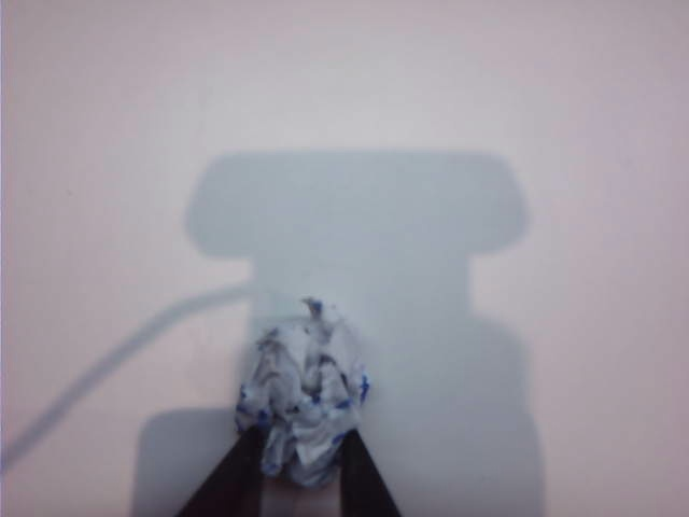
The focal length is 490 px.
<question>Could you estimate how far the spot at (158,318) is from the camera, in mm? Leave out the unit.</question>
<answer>118</answer>
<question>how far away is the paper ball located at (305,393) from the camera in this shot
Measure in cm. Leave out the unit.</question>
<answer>10</answer>
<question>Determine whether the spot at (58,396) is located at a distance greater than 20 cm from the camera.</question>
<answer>No.</answer>
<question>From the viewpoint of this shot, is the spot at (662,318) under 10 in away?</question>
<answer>Yes.</answer>
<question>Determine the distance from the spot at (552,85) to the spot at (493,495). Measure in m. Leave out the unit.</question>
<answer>0.11</answer>
